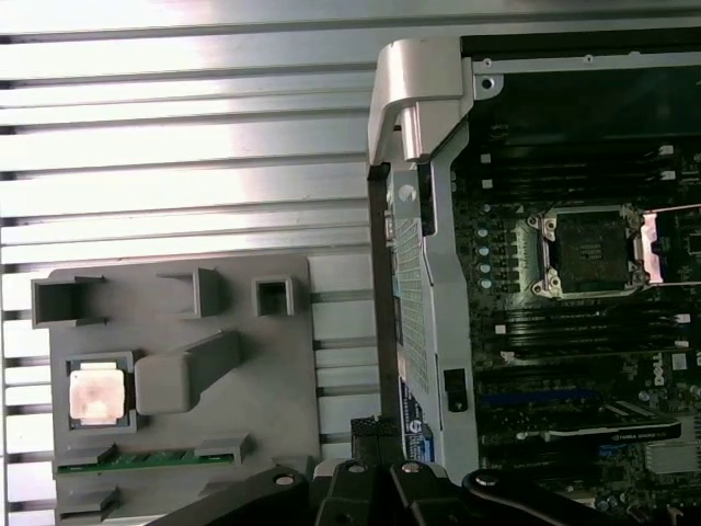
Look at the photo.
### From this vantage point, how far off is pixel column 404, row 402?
0.352 meters

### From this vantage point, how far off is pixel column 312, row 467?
0.360 meters

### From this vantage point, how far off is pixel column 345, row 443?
0.366 meters

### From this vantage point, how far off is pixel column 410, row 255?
0.264 meters

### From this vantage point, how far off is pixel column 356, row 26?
0.381 meters

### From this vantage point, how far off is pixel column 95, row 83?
0.374 meters

